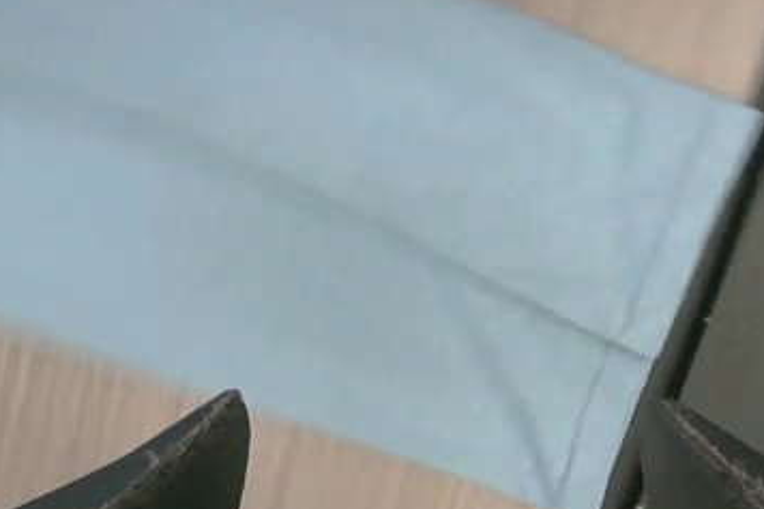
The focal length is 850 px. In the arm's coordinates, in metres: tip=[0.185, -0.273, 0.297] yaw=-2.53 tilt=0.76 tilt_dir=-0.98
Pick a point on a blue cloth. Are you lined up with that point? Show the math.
Blue cloth: pixel (237, 151)
Where the gripper would land, going straight down: (448, 277)
Gap right in the image ≈ -0.106 m
Gap up in the image ≈ 0.063 m
Image right, in the arm's axes = (cos(yaw), sin(yaw)) = (cos(-2.53), sin(-2.53)) = (-0.819, -0.574)
Image up, in the arm's axes = (-sin(yaw), cos(yaw)) = (0.574, -0.819)
Move = gap right * image right + gap up * image up = -0.106 * (-0.819, -0.574) + 0.063 * (0.574, -0.819) = (0.123, 0.009) m
New position = tip + move = (0.185, -0.273) + (0.123, 0.009) = (0.308, -0.264) m
Length of the move = sqrt(0.123^2 + 0.009^2) = 0.123 m
Lined up (within 0.02 m)? 0.123 >= 0.02, so no
